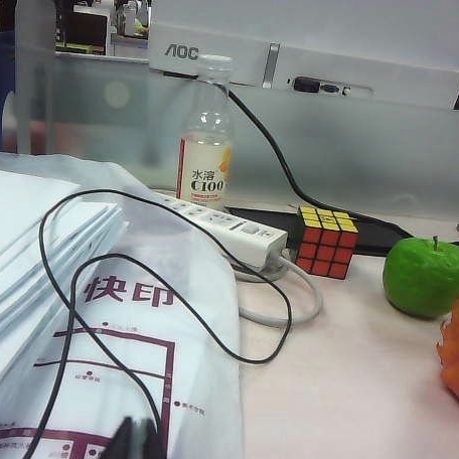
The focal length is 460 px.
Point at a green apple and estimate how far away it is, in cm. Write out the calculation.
Location: (427, 277)
Edges: (400, 310), (445, 242)
Apparent size = sqrt((445 - 400)^2 + (310 - 242)^2) = 82 px
Physical size: about 8.0 cm
Distance from the camera = focal length * physical size / apparent size = 460 * 8.0 / 82 = 44.9 cm
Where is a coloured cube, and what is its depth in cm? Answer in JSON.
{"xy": [325, 242], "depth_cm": 48.9}
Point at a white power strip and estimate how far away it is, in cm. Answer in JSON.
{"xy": [230, 228], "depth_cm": 48.7}
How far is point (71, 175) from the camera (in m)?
0.478
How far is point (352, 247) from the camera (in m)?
0.488
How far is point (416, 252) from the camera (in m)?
0.439
